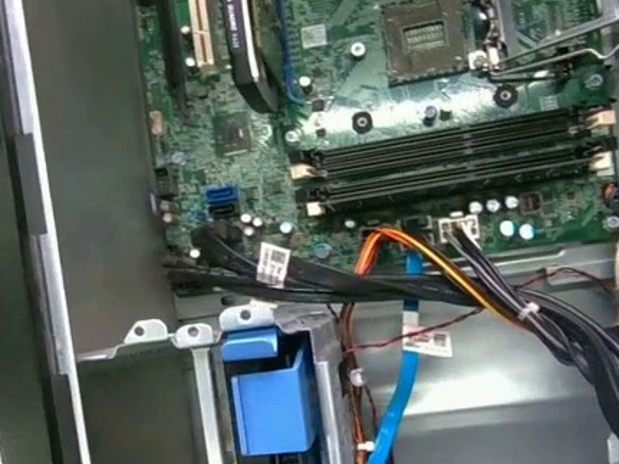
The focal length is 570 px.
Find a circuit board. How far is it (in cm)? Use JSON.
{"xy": [374, 65], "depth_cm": 30.5}
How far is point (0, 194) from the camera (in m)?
0.174
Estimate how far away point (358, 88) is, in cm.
30.7
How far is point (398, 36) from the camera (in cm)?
30.1
